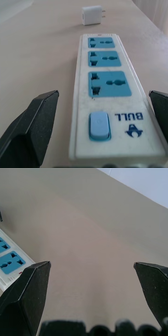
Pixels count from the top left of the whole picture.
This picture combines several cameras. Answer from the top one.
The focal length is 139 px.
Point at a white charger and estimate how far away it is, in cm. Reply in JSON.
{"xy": [91, 15], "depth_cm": 30.3}
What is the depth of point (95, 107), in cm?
9.3
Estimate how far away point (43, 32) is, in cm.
27.5
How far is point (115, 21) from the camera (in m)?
0.324
